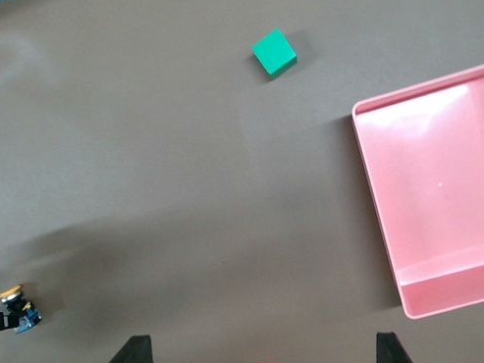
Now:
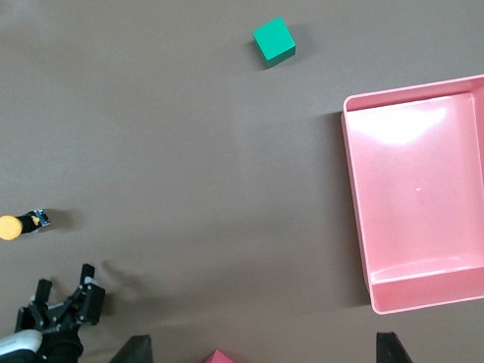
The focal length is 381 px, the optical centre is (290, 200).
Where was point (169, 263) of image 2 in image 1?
[198, 285]
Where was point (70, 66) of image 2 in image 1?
[78, 104]
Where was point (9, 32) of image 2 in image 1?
[18, 80]
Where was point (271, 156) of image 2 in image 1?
[285, 168]
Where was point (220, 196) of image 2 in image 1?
[239, 214]
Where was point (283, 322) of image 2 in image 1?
[316, 331]
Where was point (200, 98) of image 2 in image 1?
[208, 119]
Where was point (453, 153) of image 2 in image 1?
[472, 143]
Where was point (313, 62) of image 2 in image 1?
[317, 68]
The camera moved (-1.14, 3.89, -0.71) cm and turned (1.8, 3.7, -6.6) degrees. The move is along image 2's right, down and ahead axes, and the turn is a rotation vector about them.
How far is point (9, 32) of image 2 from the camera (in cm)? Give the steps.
Same point in image 1: (18, 80)
Lens distortion: small
Without the rotation = (18, 80) rotated by (-1.8, -3.7, 6.6) degrees = (-2, 55)
Shift in y = 55 - 32 = 23 px
Pixels from centre = 55 - 200 = -145 px
Depth = (focal length * move down - pixels from centre * move ahead) / shift = (381 * 3.89 - (-145) * (-0.71)) / 23 = (1482.09 - 102.95) / 23 = 1379.14 / 23 = 60.0 cm
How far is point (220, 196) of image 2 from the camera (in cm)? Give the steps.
Same point in image 1: (239, 214)
Lens distortion: small
Without the rotation = (239, 214) rotated by (-1.8, -3.7, 6.6) degrees = (212, 219)
Shift in y = 219 - 196 = 23 px
Pixels from centre = 219 - 200 = 19 px
Depth = (focal length * move down - pixels from centre * move ahead) / shift = (381 * 3.89 - 19 * (-0.71)) / 23 = (1482.09 - (-13.49)) / 23 = 1495.58 / 23 = 65.0 cm
